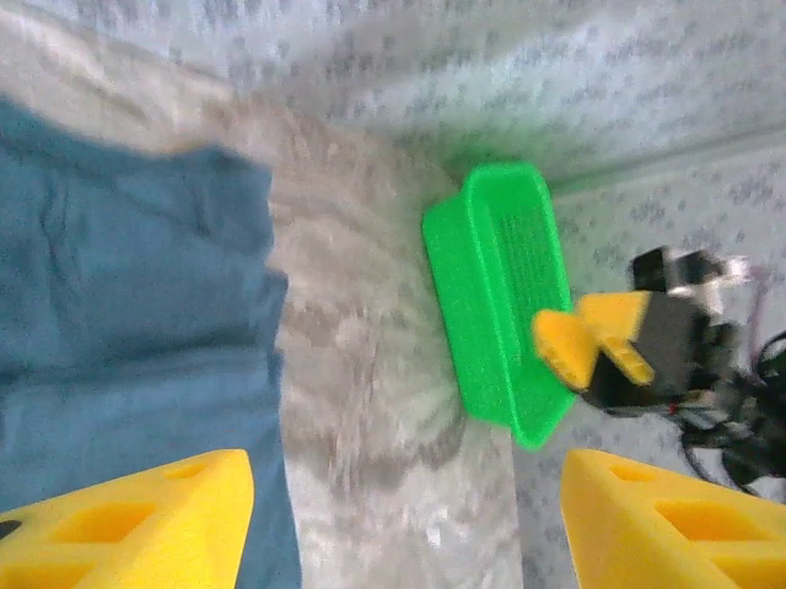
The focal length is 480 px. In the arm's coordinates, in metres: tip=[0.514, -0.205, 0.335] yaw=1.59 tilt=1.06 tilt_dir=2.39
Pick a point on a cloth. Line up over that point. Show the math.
Cloth: at (143, 301)
Spot straight below the gripper: (12, 429)
Offset right in the image ~ 0.069 m
Offset up in the image ~ 0.090 m
Image right, in the arm's axes = (cos(yaw), sin(yaw)) = (cos(1.59), sin(1.59)) = (-0.019, 1.000)
Image up, in the arm's axes = (-sin(yaw), cos(yaw)) = (-1.000, -0.019)
Move = offset right * image right + offset up * image up = 0.069 * (-0.019, 1.000) + 0.090 * (-1.000, -0.019) = (-0.091, 0.067) m
New position = tip + move = (0.514, -0.205) + (-0.091, 0.067) = (0.423, -0.138) m
Distance to move = sqrt((-0.091)**2 + 0.067**2) = 0.113 m
Lined up before the move (within 0.02 m)? 0.113 >= 0.02, so no
